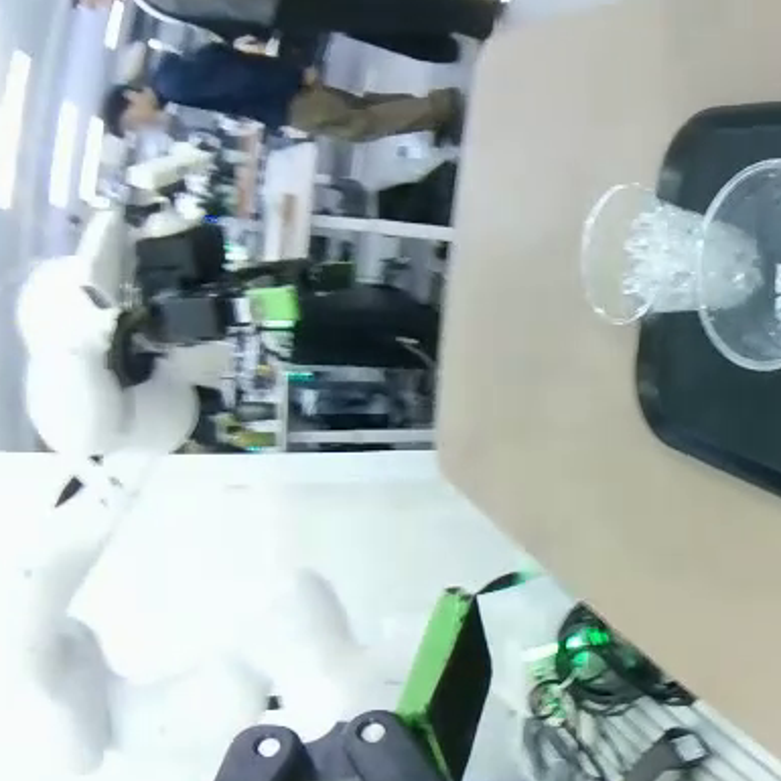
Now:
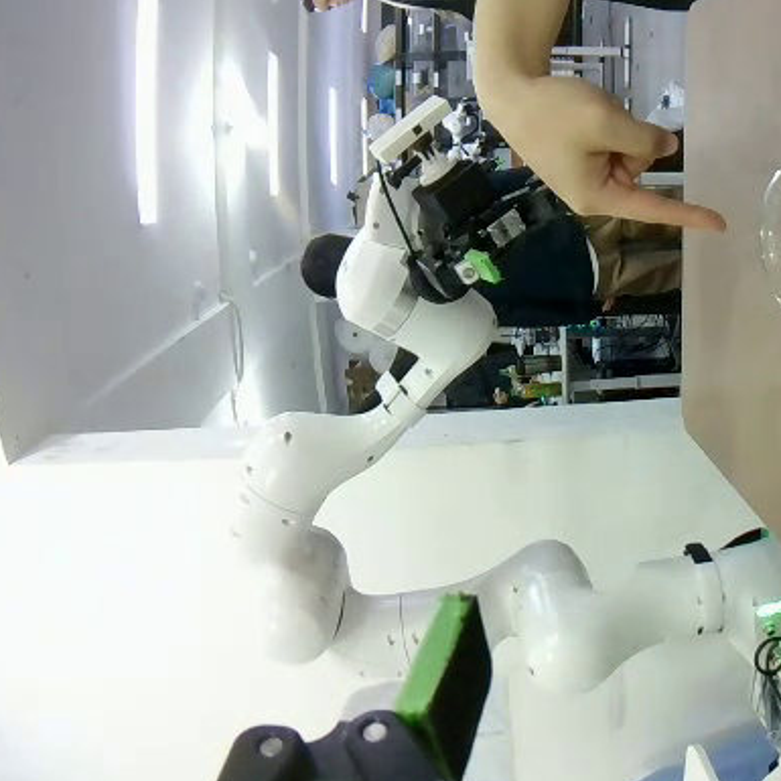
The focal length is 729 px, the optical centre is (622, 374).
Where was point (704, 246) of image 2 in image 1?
[472, 281]
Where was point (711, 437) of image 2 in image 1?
[470, 476]
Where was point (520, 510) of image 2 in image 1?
[243, 561]
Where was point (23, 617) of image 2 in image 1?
out of view
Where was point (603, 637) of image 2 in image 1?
[371, 685]
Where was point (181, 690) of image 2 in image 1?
out of view
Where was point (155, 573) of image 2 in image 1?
out of view
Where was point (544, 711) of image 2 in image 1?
hidden
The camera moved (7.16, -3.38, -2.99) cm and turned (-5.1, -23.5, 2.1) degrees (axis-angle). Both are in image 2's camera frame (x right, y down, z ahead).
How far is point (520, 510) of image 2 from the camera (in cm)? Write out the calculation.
Same point in image 1: (243, 561)
Lens distortion: too large to triangulate
Depth ~ 194.5 cm
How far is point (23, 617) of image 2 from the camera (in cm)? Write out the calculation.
Same point in image 1: out of view, so can't triangulate
Depth ~ 165.4 cm
